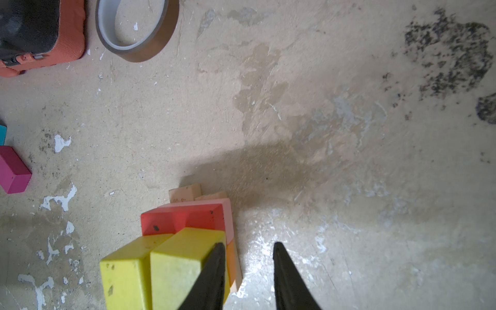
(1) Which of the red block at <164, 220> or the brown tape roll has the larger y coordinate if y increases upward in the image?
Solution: The brown tape roll.
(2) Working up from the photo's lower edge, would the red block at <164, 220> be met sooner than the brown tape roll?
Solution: Yes.
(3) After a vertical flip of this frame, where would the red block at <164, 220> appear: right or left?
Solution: Left.
